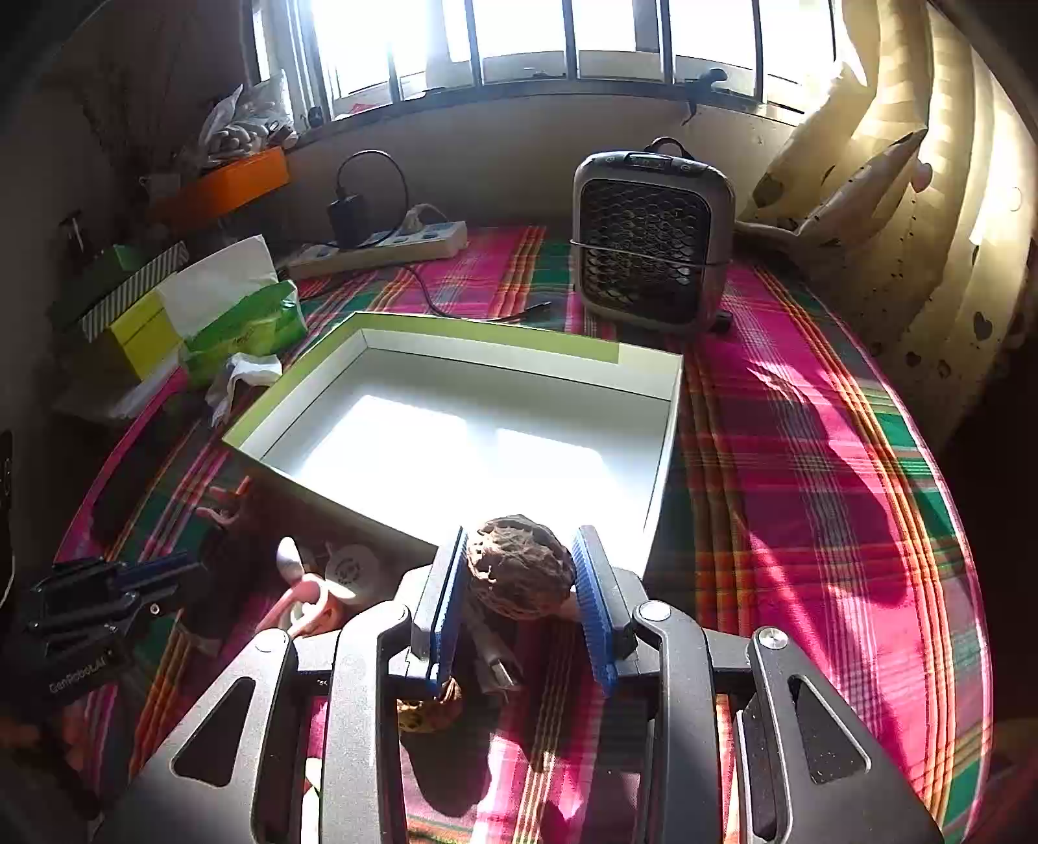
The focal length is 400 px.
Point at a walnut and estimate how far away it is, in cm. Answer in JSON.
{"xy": [524, 572], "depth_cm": 9.8}
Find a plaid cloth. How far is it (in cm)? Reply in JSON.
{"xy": [809, 514], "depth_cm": 16.9}
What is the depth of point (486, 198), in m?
0.540
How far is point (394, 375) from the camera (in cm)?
27.8
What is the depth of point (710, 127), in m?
0.389
